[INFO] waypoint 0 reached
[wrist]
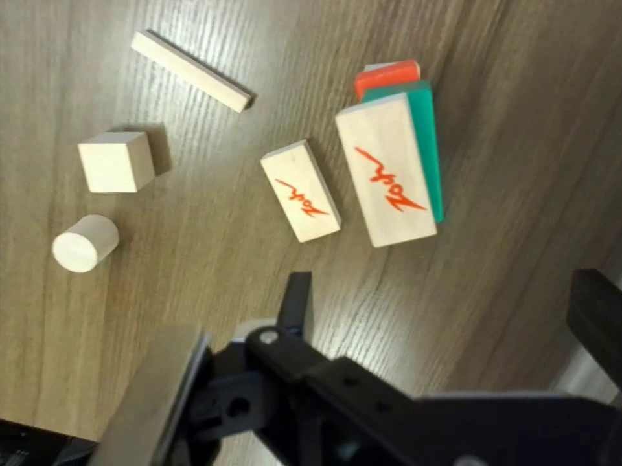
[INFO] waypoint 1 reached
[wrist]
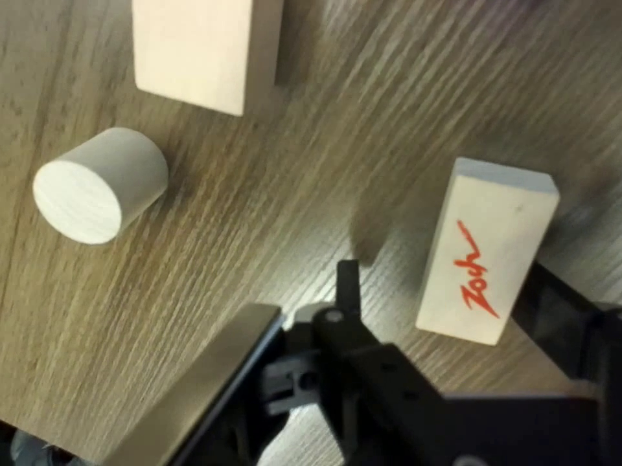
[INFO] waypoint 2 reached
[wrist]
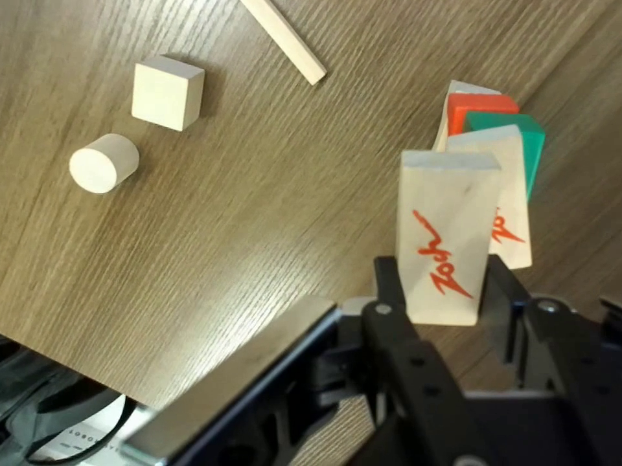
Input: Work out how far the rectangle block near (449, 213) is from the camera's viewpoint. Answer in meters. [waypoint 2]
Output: Approximately 0.151 m.
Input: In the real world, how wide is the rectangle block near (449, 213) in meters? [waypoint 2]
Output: Approximately 0.030 m.
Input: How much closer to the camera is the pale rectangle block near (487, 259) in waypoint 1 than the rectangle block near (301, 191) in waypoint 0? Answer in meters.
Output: 0.157 m.
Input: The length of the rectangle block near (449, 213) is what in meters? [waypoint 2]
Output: Approximately 0.061 m.
